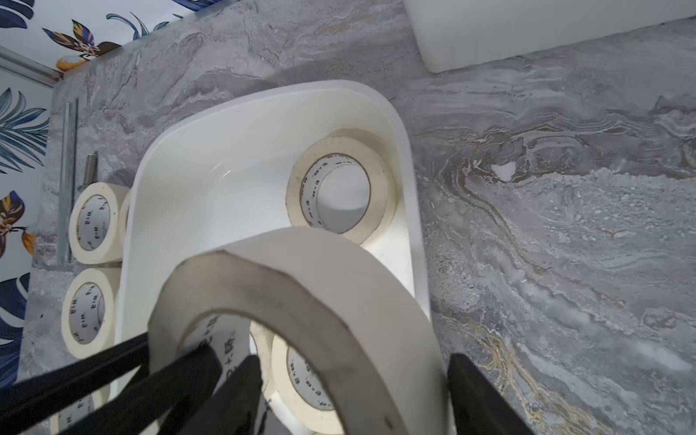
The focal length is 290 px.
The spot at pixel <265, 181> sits 38.6 cm from the camera.
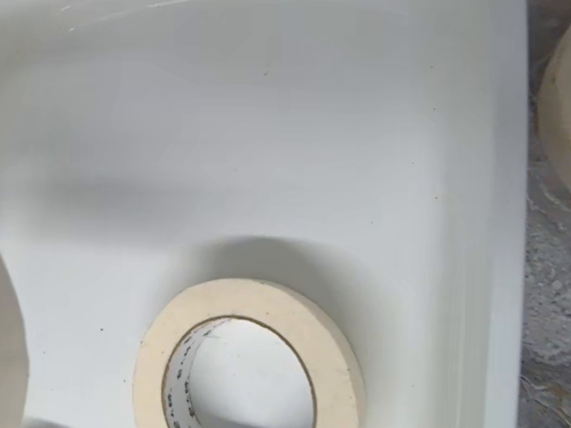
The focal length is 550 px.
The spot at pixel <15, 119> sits 37.5 cm from the camera.
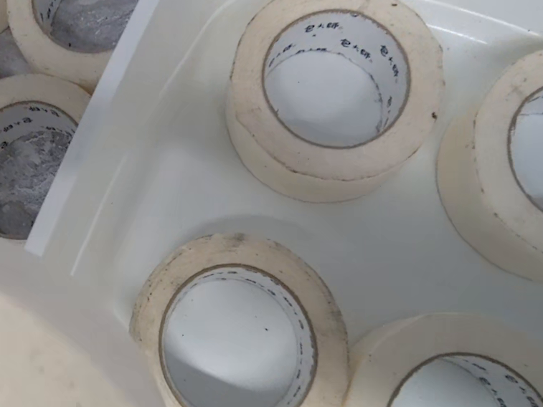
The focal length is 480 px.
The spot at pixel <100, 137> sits 22.6 cm from the camera.
